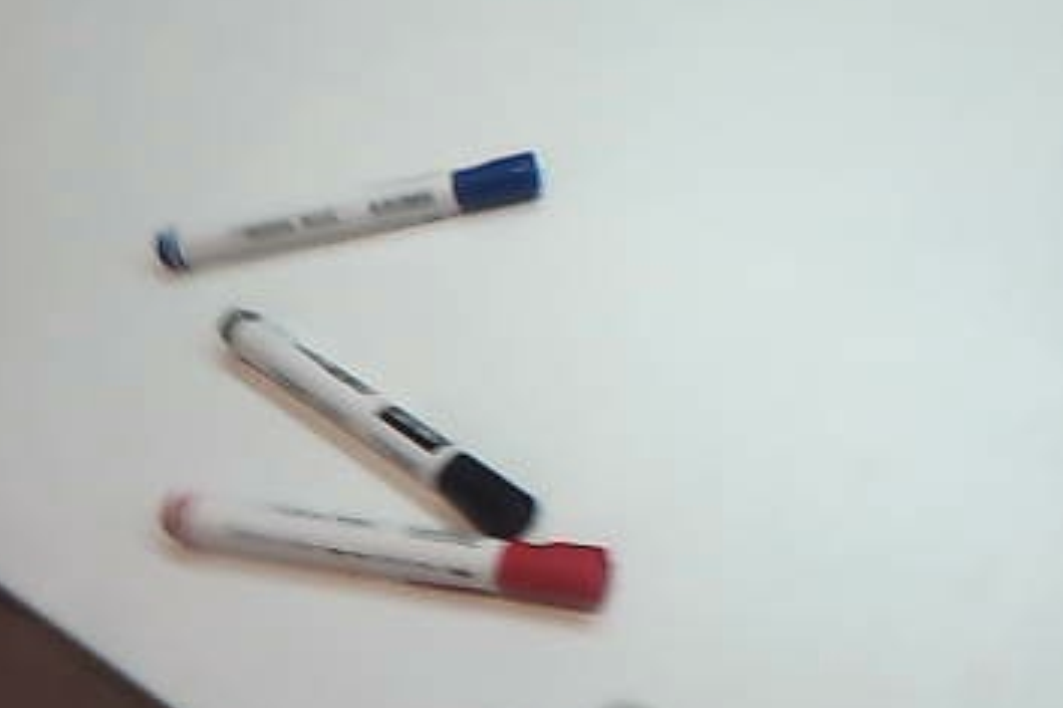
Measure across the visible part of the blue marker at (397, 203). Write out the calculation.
Real size ≈ 14.6 cm
Endpoints: (161, 255), (541, 173)
Apparent size = √((541 - 161)² + (255 - 173)²) = 389 px
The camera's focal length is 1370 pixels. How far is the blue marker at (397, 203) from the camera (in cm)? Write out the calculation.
Depth = focal length × real size / apparent size = 1370 × 14.6 / 389 = 51.4 cm
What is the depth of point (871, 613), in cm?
38.4
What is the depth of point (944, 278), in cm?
45.7
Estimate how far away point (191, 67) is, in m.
0.607
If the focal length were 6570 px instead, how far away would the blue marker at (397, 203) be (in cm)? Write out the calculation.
Depth = focal length × real size / apparent size = 6570 × 14.6 / 389 = 246.6 cm
